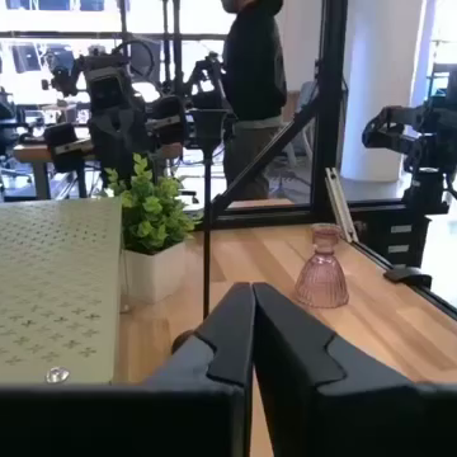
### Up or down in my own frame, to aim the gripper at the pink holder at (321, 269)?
Down.

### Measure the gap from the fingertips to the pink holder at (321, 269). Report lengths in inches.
Roughly 16.7 in.

